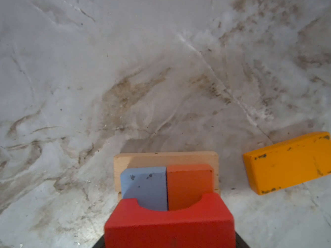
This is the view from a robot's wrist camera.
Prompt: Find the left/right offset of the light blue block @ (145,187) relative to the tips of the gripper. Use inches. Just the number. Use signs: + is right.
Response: -0.6

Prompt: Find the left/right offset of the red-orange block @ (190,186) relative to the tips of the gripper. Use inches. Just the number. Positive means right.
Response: 0.5

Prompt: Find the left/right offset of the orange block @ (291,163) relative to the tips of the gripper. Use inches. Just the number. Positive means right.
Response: 3.5

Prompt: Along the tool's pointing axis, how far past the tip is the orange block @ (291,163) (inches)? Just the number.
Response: 1.5

